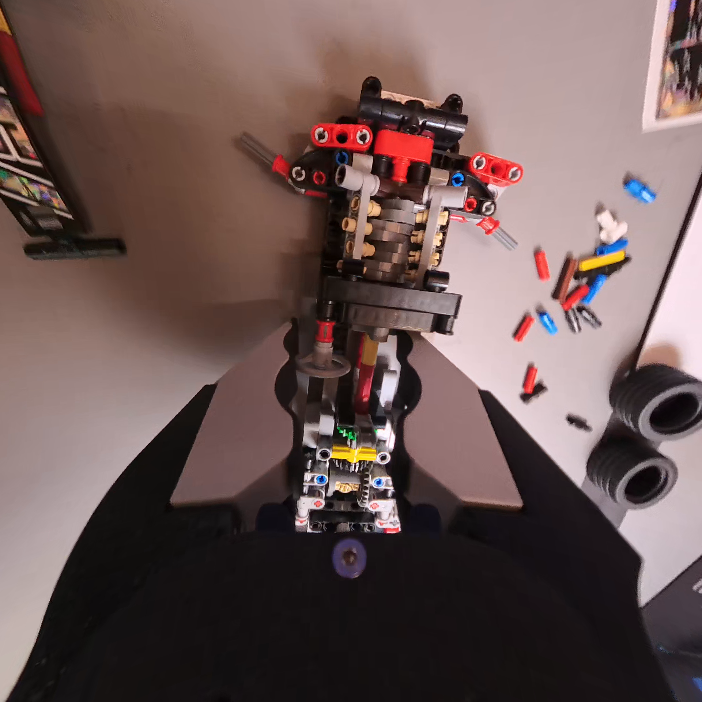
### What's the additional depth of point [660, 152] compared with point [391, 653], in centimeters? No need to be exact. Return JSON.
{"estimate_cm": 11}

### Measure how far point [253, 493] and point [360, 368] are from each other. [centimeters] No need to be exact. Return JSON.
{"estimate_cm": 8}

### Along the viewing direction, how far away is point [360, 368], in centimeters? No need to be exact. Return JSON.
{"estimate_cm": 14}

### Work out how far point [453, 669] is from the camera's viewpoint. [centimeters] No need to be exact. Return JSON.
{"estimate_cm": 4}

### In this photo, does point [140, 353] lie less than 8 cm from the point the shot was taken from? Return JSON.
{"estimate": false}

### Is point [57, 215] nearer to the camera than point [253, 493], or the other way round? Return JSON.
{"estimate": "point [253, 493]"}

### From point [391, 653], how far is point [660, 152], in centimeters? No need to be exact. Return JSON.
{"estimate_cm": 23}

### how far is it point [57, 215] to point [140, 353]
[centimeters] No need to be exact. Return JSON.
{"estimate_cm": 7}

